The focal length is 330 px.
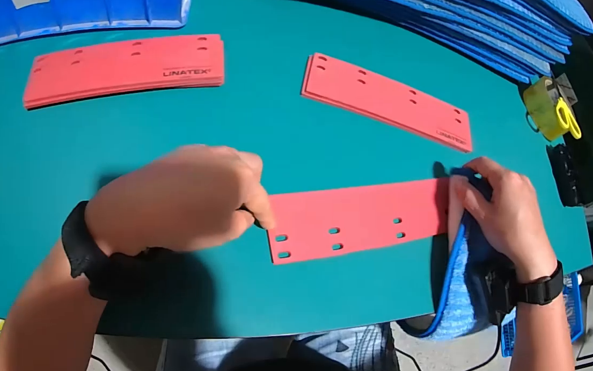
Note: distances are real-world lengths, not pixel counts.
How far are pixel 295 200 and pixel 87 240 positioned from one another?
192mm

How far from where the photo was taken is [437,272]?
31.6cm

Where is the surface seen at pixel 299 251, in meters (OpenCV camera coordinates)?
(0.002, 0.058, 0.287)

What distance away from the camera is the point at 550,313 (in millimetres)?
222

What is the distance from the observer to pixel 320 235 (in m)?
0.298

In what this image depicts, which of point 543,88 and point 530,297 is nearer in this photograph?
point 530,297

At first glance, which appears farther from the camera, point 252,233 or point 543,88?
point 543,88

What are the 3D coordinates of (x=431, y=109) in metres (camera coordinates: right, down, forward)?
(0.168, -0.095, 0.381)

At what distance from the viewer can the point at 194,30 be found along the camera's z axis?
344mm

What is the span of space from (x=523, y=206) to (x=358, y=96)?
20.9 centimetres

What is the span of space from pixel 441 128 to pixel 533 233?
0.584 feet

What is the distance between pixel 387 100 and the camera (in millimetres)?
365

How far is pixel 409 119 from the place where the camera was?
1.192 feet

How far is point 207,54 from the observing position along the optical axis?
0.316 meters

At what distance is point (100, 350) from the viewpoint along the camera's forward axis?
0.795 meters

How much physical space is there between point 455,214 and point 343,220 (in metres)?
0.122

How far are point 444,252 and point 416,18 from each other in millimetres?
321

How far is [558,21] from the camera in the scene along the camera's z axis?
360 mm

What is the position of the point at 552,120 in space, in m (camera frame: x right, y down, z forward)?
(0.438, -0.115, 0.433)

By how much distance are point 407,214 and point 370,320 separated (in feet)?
0.377
